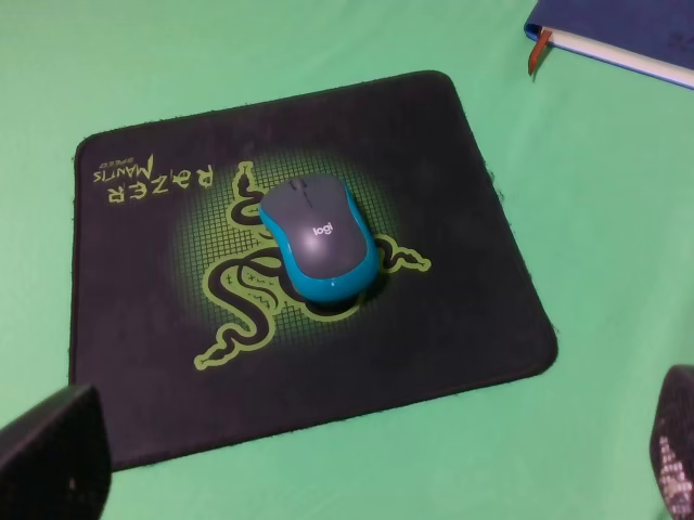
The estimated depth of the mouse from the camera is 0.370 m.
The physical width of the mouse comes out to 0.051 m.
The navy notebook lies at roughly 0.455 m from the camera.
The z-distance from the camera to the green snake logo is 0.391 m.
